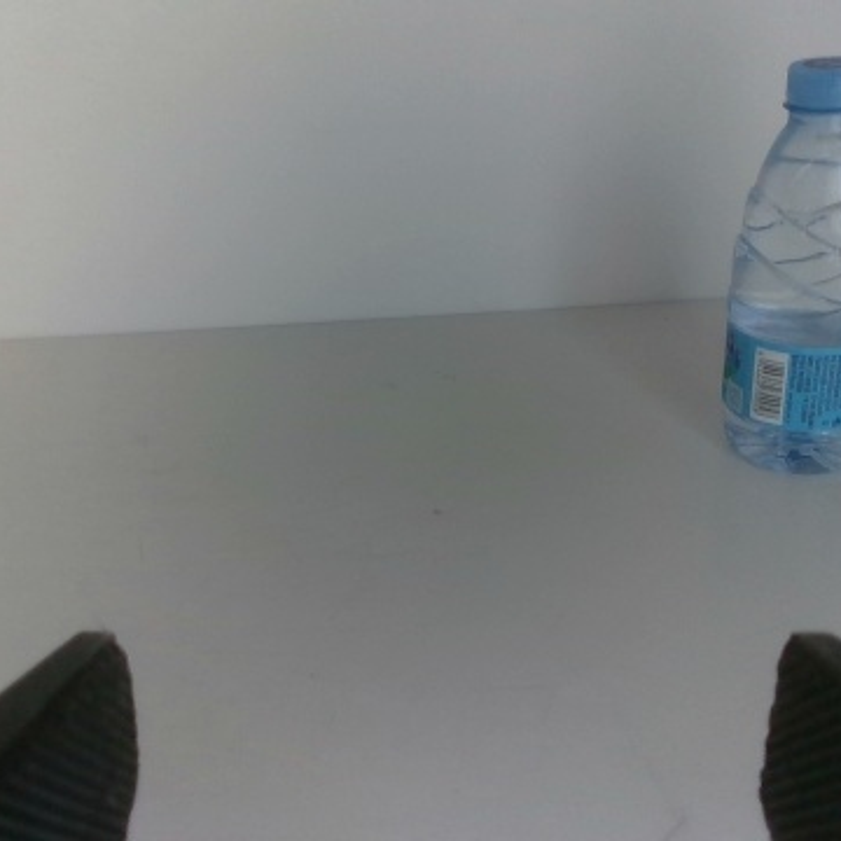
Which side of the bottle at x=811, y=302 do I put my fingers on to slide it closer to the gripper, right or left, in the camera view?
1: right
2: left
1

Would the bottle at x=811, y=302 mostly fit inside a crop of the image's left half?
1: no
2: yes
1

